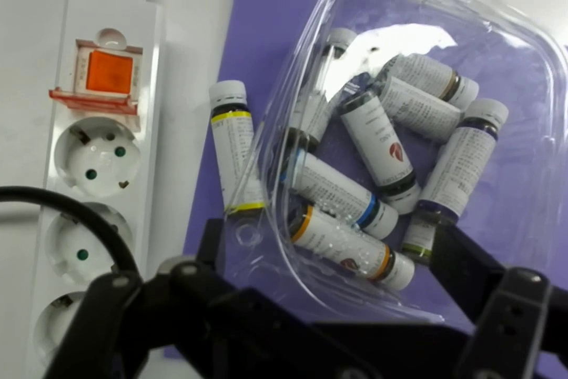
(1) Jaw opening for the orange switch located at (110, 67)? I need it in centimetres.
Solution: Somewhere near 2.1 cm.
